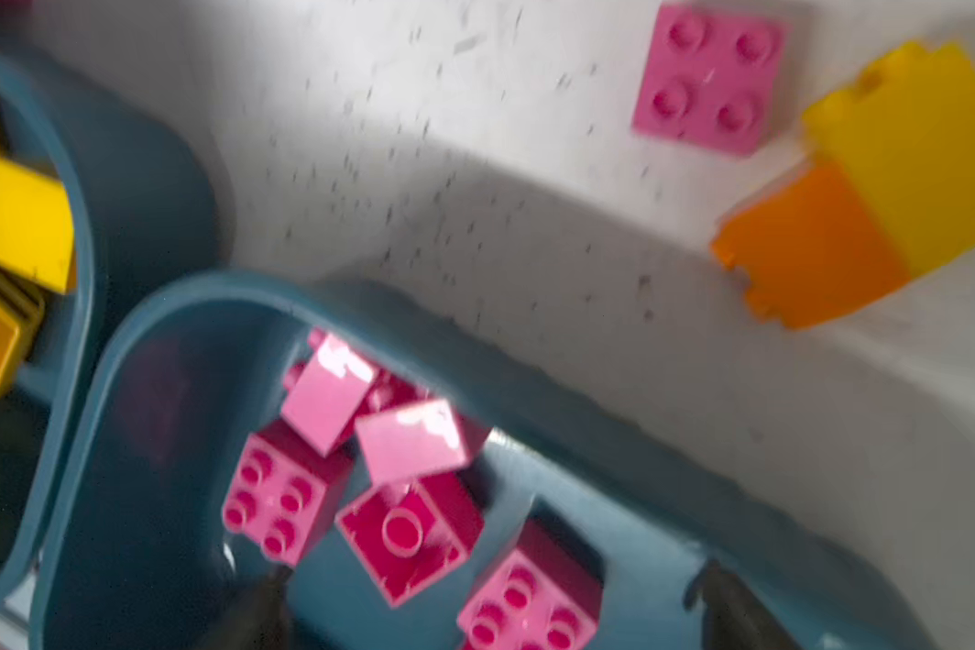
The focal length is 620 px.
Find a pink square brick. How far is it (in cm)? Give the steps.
Location: (712, 54)
Edges: (646, 62), (771, 92)
Size in the image = √((771 - 646)² + (92 - 62)²) = 129 px
True size ≈ 3.1 cm
Depth = focal length × true size / size in the image = 620 × 3.1 / 129 = 14.9 cm
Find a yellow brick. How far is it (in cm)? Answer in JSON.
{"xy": [932, 153], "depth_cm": 13.5}
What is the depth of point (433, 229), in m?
0.200
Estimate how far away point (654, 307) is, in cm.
18.5
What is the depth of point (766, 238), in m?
0.153
